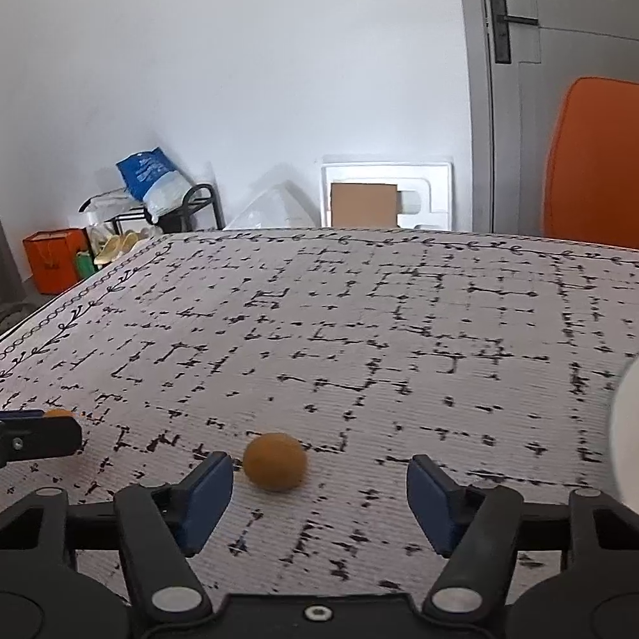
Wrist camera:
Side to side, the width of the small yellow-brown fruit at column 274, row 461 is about 0.027 m.
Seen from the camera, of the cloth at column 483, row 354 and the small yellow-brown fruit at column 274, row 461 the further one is the cloth.
